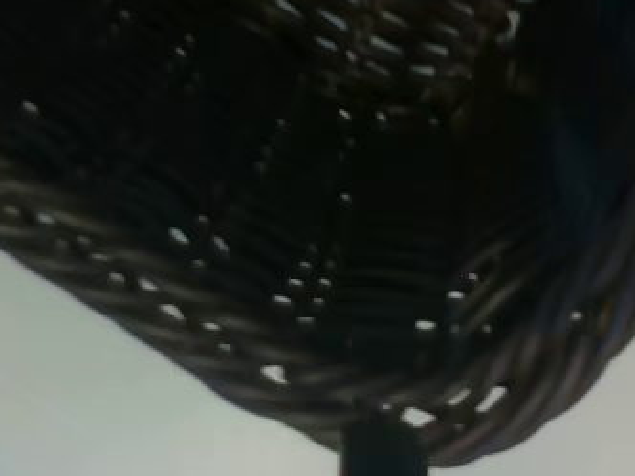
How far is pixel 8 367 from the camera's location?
1.045 feet

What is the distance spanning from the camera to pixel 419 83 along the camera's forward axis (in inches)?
9.88

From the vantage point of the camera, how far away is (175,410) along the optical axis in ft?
1.031

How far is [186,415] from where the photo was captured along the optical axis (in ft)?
1.030

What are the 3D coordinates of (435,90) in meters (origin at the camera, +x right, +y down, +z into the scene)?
(0.030, -0.037, 0.250)

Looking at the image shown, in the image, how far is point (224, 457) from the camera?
314 millimetres

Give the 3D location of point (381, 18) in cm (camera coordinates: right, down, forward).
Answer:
(1.6, -5.6, 25.1)

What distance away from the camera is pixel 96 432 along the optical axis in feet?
1.040

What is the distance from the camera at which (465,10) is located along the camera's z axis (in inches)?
9.77

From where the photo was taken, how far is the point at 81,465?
0.318 metres

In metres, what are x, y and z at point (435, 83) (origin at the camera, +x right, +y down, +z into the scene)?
(0.030, -0.039, 0.250)

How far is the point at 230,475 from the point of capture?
0.314m
